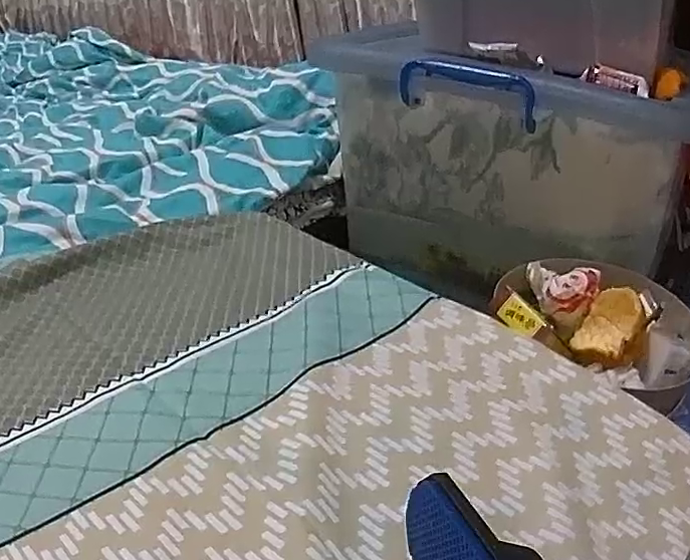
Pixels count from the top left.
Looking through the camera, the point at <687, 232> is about 45 inches away.
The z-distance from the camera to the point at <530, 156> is 24 inches.
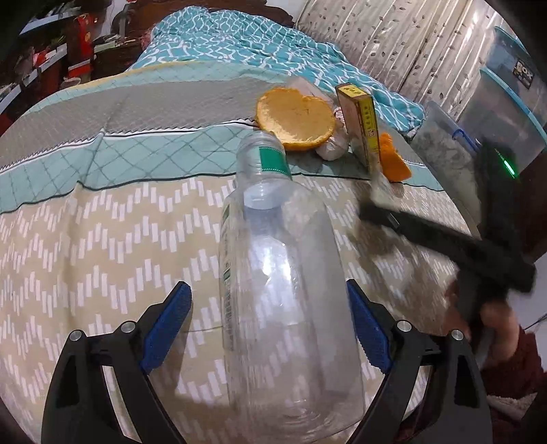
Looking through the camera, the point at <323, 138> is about 8 inches away.
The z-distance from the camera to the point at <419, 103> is 37 inches.
